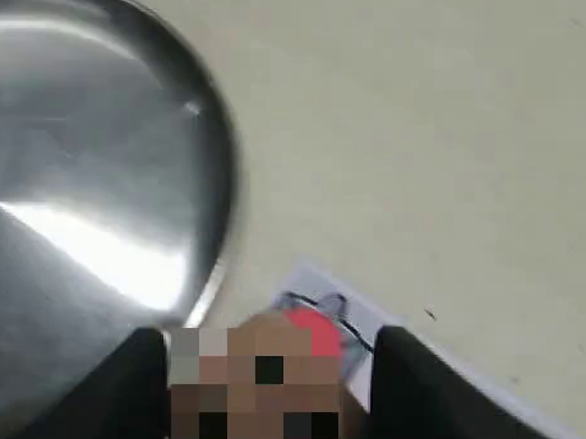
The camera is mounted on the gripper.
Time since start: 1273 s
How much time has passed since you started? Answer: 1273 seconds have passed since I started.
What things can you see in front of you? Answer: I can see a shiny round metal dish or pan, a pale surface, a white card or paper with red and dark markings, two dark gripper fingers, and a pixelated brownish patch between them.
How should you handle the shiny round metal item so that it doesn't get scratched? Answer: Grip its rim gently.
Any idea how far the point at pixel column 262, row 425 is from the spot at pixel column 169, row 128? Answer: approx 26.4 cm
How far into the scene is the spot at pixel column 413, row 213, counting from the camera? Answer: Its depth is about 33.8 cm.
What is the depth value of the point at pixel column 262, row 425? Answer: 9.1 cm from the camera.
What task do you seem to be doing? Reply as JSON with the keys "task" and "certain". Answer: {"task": "possibly handling something between the gripper fingers near a round metal dish", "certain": false}
Give me the range from the camera to the spot at pixel column 361, row 27. Answer: Maybe 36.8 cm.
